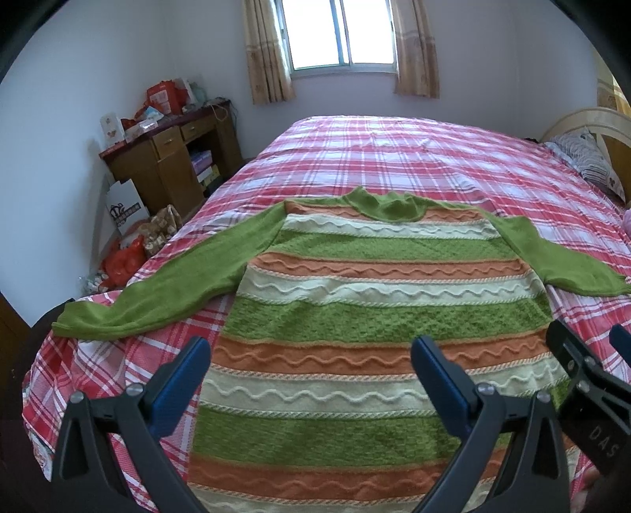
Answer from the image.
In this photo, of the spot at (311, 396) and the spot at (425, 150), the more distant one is the spot at (425, 150).
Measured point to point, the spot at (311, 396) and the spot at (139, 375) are 20.4 centimeters apart.
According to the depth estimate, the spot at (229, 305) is 27.3 centimeters from the camera.
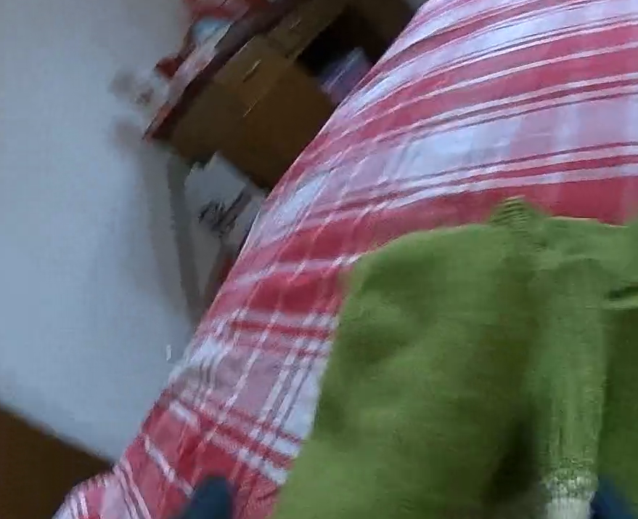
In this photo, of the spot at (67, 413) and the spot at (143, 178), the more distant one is the spot at (143, 178).
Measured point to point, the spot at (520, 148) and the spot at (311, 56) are 178.4 centimeters apart.
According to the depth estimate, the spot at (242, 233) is 188.6 centimeters from the camera.
